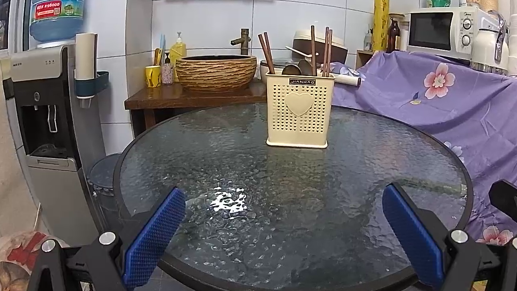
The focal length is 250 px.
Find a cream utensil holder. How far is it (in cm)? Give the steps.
Position in the image: (299, 102)
Edge pixels: (297, 146), (300, 76)
Apparent size = √((300 − 297)² + (146 − 76)²) = 70 px
Actual size ≈ 15.4 cm
Distance = focal length × actual size / apparent size = 250 × 15.4 / 70 = 55.0 cm
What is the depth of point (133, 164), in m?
0.411
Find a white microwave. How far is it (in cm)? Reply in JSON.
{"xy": [442, 31], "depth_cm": 95.3}
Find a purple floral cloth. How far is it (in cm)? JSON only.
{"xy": [484, 115], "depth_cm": 63.9}
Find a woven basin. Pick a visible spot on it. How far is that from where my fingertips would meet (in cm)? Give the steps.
Where the fingertips would meet: pixel (284, 179), depth ≈ 13.1 cm
Woven basin: pixel (219, 73), depth ≈ 97.3 cm
Ahead = object depth − fingertip depth = 97.3 − 13.1 = 84.2 cm
Right of the fingertips ≈ -26.6 cm
Down from the fingertips ≈ -20.3 cm
Distance = √(ahead² + right² + down²) = √(84.2² + (-26.6)² + (-20.3)²) = 90.6 cm
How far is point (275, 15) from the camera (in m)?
1.376
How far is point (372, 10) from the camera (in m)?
1.511
